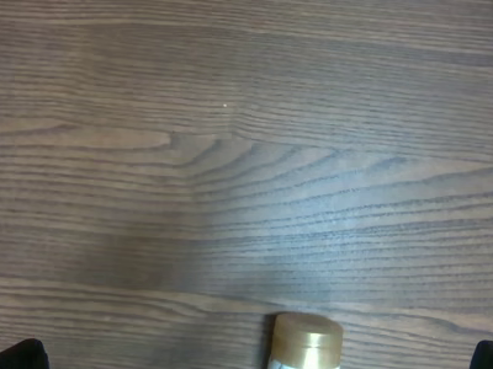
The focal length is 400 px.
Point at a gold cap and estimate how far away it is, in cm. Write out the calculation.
Location: (307, 336)
Edge pixels: (273, 338), (341, 345)
Apparent span = sqrt((341 - 273)^2 + (345 - 338)^2) = 68 px
Real span ≈ 4.5 cm
Depth = focal length * real span / apparent span = 400 * 4.5 / 68 = 26.5 cm
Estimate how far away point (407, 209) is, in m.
0.314
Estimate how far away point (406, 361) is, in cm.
30.8
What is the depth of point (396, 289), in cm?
31.1
